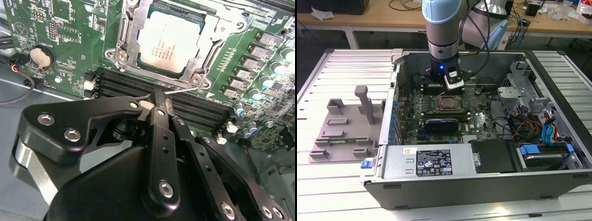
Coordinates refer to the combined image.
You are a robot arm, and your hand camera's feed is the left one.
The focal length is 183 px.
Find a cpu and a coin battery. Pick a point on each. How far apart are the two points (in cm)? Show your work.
Cpu: pixel (170, 42), depth ≈ 14.7 cm
Coin battery: pixel (42, 56), depth ≈ 17.7 cm
Offset across the image ≈ 12.1 cm
Depth offset = 17.7 - 14.7 = 3.0 cm
Straight-line distance = sqrt(offset across the image^2 + depth offset^2) = sqrt(12.1^2 + 3.0^2) = 12.5 cm
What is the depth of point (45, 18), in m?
0.158
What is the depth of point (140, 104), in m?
0.116
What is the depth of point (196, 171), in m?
0.082
